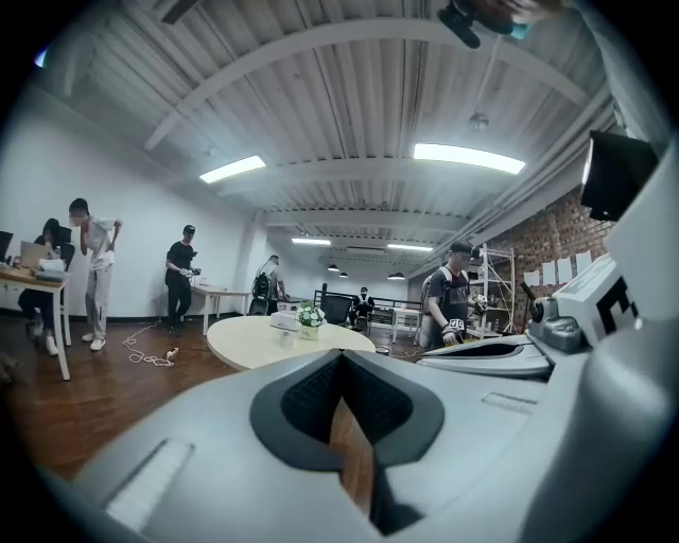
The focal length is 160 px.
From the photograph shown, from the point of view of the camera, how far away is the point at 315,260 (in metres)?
5.70

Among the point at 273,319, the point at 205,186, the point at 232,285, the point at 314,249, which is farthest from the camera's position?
the point at 314,249

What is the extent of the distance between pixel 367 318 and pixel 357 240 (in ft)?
8.16

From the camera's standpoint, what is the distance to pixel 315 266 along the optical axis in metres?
5.72

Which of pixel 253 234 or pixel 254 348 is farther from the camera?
pixel 253 234

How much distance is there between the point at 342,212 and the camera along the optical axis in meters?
3.68

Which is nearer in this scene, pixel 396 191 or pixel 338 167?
pixel 338 167

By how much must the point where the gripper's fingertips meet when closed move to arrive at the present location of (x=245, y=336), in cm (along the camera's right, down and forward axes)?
(-49.3, 29.2, 62.6)

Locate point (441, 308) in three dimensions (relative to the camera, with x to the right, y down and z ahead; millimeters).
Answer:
(883, 317, 1208)

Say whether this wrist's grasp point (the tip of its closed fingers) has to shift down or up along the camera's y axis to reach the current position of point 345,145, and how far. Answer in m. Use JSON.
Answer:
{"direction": "up", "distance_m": 1.768}

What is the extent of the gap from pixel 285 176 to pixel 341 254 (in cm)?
342.5

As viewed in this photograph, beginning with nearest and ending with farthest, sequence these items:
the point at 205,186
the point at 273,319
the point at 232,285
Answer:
the point at 273,319 < the point at 205,186 < the point at 232,285

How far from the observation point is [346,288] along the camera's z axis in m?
5.73

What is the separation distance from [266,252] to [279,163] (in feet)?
10.65

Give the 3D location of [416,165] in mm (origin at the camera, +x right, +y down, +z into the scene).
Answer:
(1072, -1446, 1838)

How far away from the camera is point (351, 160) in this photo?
2.07 meters

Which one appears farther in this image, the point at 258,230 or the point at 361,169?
the point at 258,230

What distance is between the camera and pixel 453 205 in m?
2.68

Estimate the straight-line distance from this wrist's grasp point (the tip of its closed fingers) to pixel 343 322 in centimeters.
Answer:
204.1

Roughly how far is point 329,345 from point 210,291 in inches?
93.17

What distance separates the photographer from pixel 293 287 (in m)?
5.53

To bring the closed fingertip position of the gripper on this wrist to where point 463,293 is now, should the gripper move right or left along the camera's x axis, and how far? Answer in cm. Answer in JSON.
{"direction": "right", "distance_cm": 111.4}

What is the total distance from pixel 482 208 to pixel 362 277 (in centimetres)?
408.4

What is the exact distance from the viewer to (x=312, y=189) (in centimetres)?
299.7

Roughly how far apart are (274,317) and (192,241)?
9.600ft

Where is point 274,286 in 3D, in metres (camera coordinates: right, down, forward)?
(-1.061, 0.264, 2.542)

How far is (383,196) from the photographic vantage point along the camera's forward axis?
9.707 ft
